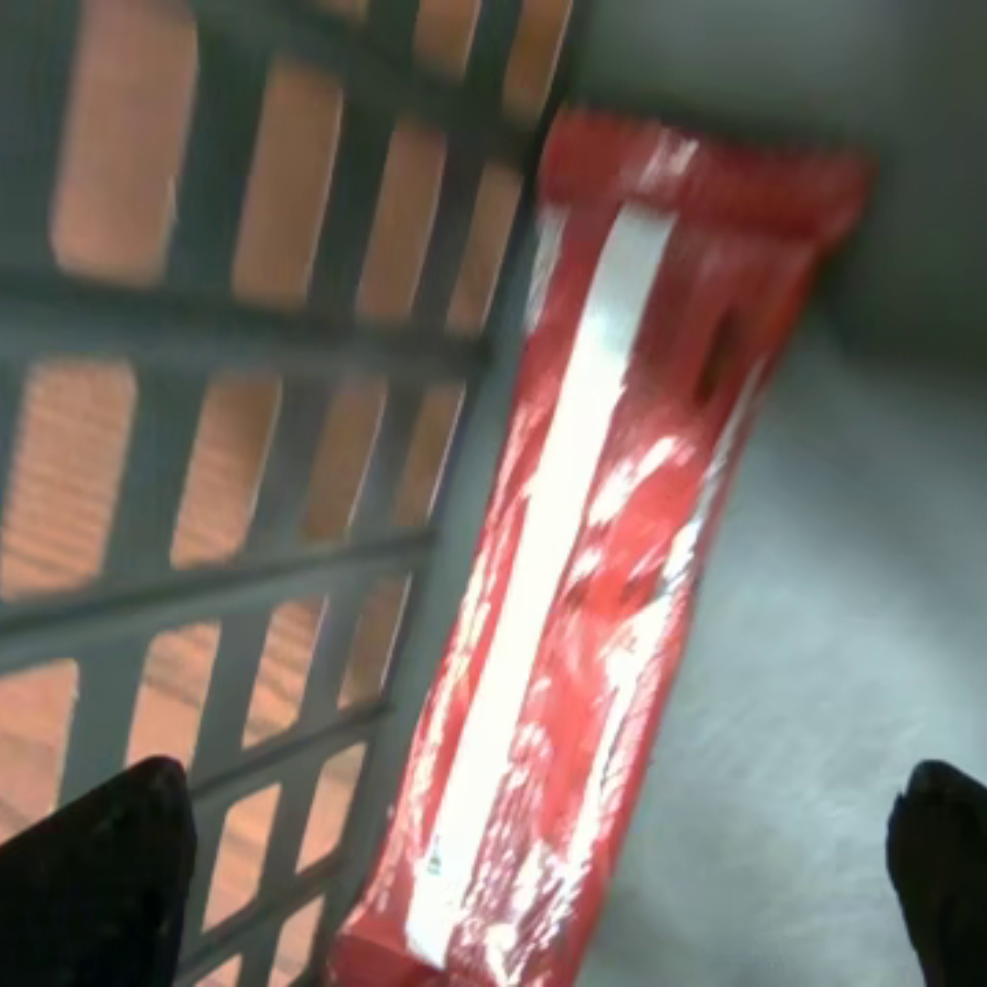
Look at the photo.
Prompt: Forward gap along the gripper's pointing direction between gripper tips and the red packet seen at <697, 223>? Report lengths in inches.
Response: 3.4 in.

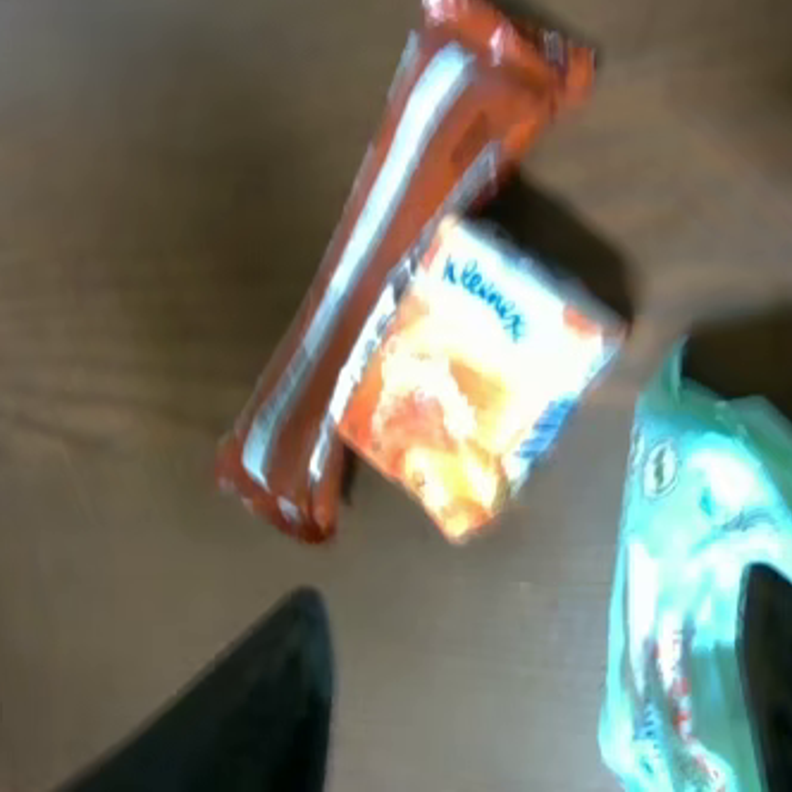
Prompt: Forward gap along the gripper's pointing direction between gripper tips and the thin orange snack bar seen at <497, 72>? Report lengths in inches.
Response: 5.6 in.

